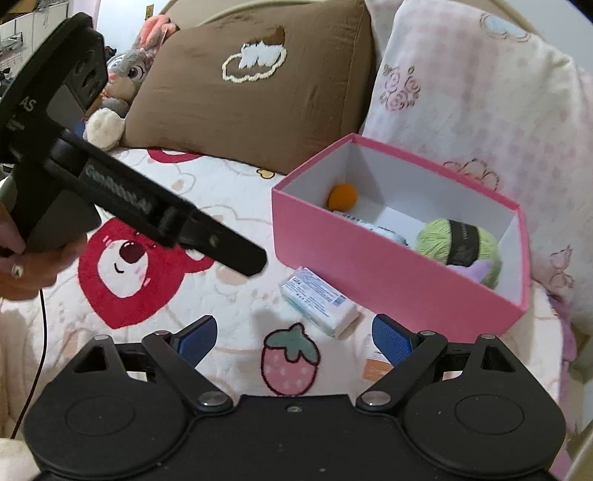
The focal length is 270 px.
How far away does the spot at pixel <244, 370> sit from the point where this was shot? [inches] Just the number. 10.1
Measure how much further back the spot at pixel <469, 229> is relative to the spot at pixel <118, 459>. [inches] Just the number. 10.5
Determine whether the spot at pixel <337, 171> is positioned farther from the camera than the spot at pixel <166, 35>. No.
